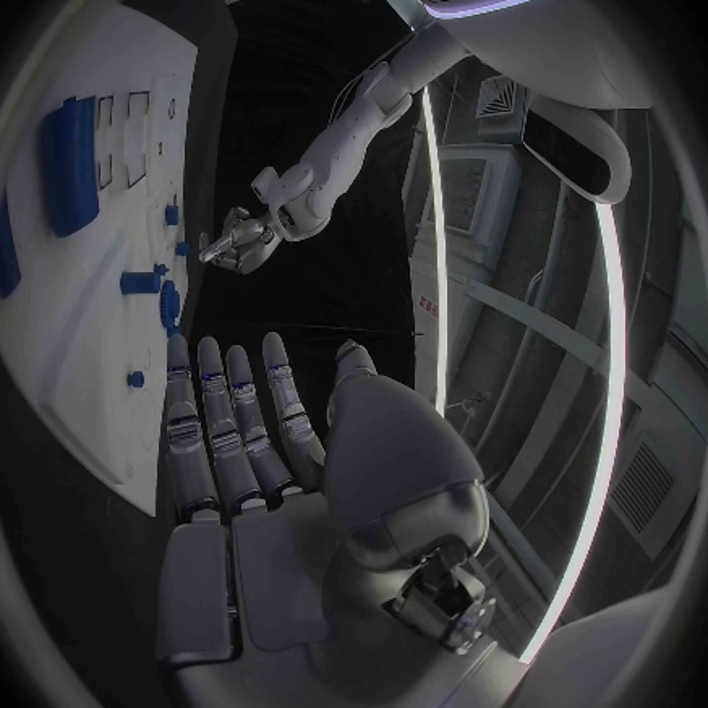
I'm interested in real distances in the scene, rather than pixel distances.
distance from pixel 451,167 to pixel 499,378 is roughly 214.6 cm
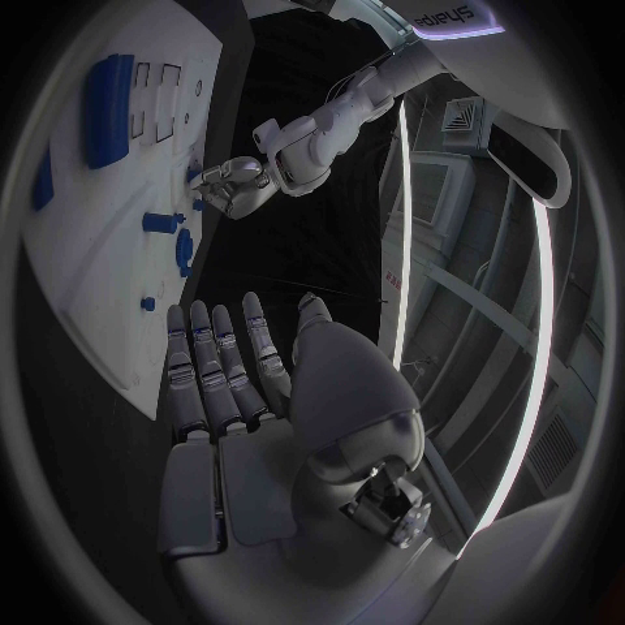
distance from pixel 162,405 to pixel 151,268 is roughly 18.5 cm
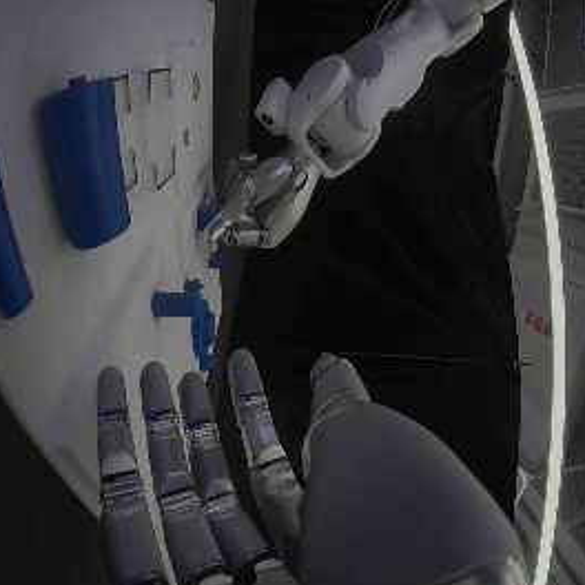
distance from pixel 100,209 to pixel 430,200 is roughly 113.0 cm
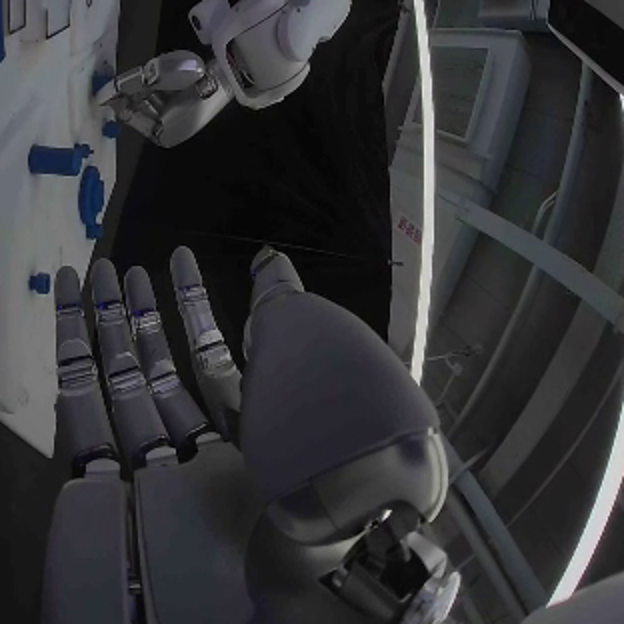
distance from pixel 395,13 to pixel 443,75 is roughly 149.6 cm
